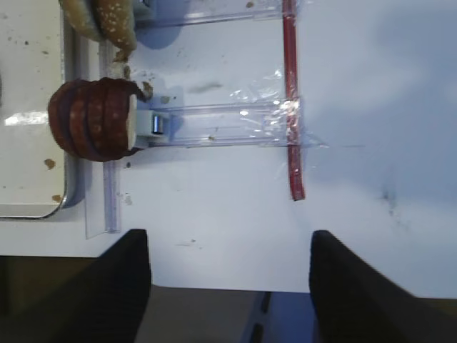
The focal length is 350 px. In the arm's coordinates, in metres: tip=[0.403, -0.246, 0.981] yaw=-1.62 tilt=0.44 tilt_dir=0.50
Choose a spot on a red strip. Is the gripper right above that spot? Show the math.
Red strip: pixel (297, 174)
Spot straight below the gripper: (278, 199)
Gap right in the image ≈ 0.015 m
Gap up in the image ≈ 0.021 m
Image right, in the arm's axes = (cos(yaw), sin(yaw)) = (cos(-1.62), sin(-1.62)) = (-0.049, -0.999)
Image up, in the arm's axes = (-sin(yaw), cos(yaw)) = (0.999, -0.049)
Move = gap right × image right + gap up × image up = 0.015 × (-0.049, -0.999) + 0.021 × (0.999, -0.049) = (0.020, -0.016) m
New position = tip + move = (0.403, -0.246) + (0.020, -0.016) = (0.423, -0.262) m
Distance to move = √(0.020² + (-0.016)²) = 0.026 m
Lined up (within 0.02 m)? 0.026 ≥ 0.02, so no
